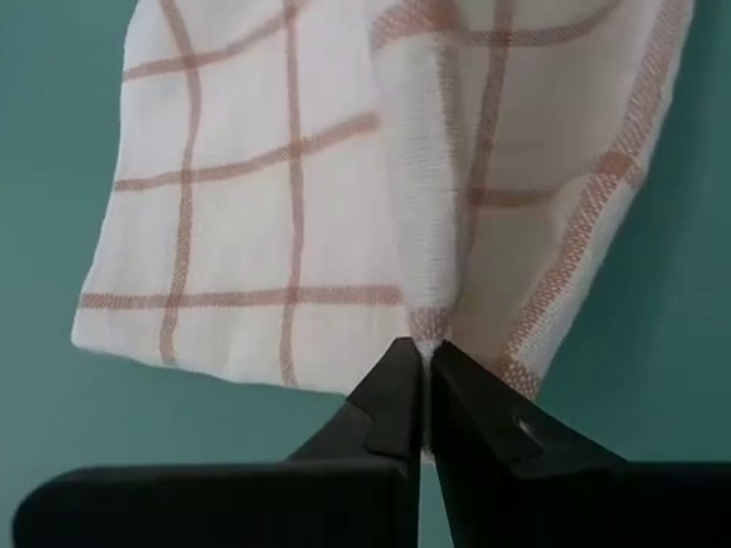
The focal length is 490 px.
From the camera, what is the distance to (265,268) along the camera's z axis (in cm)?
20.2

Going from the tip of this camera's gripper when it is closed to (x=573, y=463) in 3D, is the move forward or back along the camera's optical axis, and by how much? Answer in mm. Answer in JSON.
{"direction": "back", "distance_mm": 53}

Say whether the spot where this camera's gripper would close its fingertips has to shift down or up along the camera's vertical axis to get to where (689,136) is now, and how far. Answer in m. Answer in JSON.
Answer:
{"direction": "up", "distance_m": 0.060}

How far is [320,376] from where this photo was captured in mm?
174

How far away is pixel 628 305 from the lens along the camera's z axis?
0.466 feet

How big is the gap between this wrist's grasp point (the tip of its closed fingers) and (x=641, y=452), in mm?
75

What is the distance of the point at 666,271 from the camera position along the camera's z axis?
13.7cm

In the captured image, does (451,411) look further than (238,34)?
No

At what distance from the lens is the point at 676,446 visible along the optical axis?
130 mm

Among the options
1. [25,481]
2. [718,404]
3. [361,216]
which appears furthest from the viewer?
[25,481]

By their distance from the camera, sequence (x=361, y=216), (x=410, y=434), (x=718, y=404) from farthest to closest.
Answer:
(x=361, y=216) → (x=718, y=404) → (x=410, y=434)

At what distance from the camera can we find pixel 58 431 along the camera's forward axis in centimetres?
25.5

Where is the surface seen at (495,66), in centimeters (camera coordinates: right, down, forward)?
(4.5, -7.1, 16.8)

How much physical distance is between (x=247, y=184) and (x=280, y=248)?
36 mm

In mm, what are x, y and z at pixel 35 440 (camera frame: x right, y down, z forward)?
(-175, 89, 263)

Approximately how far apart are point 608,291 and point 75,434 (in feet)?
0.831

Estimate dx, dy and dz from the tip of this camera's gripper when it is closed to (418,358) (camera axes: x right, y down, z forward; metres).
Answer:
(-0.003, -0.004, -0.015)

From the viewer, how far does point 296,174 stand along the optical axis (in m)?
0.201

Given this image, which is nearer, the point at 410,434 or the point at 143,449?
the point at 410,434

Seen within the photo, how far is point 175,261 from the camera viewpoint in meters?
0.224

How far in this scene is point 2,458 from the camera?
275mm

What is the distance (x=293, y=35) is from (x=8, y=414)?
25.7 centimetres

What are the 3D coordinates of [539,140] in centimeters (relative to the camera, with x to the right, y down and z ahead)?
(5.8, -4.4, 16.2)

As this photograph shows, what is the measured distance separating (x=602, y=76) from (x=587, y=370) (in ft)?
0.309

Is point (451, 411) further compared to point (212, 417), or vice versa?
point (212, 417)

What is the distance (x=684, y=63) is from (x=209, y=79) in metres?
0.193
